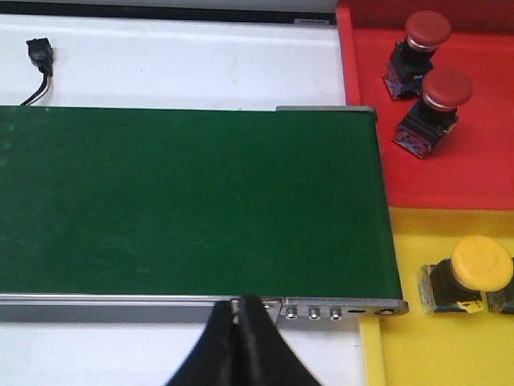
**How far should the end effector advance along its axis to be level with the glossy green conveyor belt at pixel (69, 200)?
A. 198mm B. 417mm**
A.

**What's nearer the fingertips, the yellow plastic tray at pixel (450, 375) or the smooth red tray at pixel (479, 168)?
A. the smooth red tray B. the yellow plastic tray**
B.

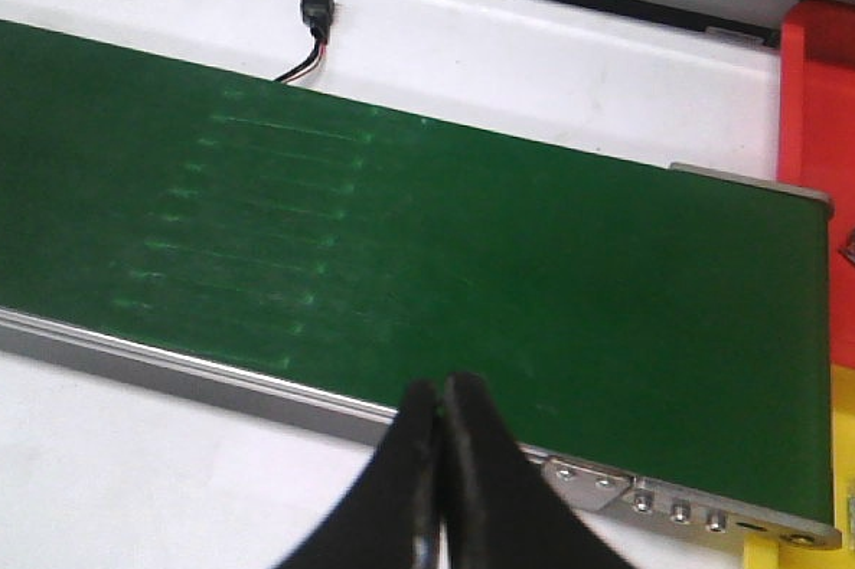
**How far should the end effector advance along its axis to be level with the glossy green conveyor belt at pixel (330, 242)?
A. 874mm B. 419mm C. 96mm D. 201mm**
D.

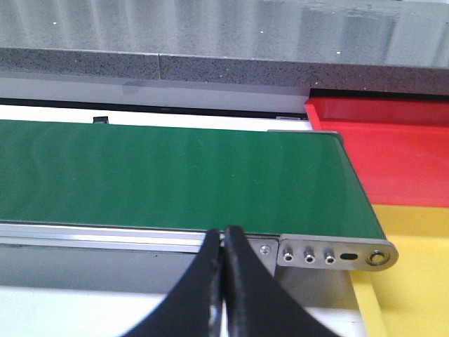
**How far should the end effector advance along its axis to be level with the yellow plastic tray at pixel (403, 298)?
A. 348mm B. 125mm C. 583mm D. 208mm**
B.

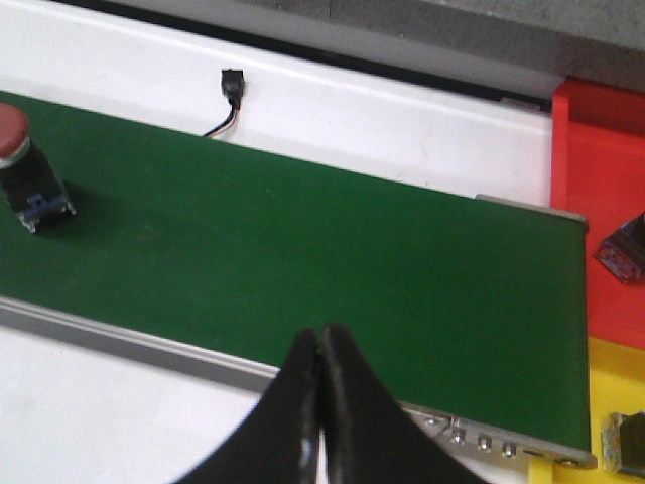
**How far should the end effector advance along its axis to be level with the glossy green conveyor belt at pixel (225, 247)?
A. 102mm B. 199mm C. 388mm D. 756mm**
B.

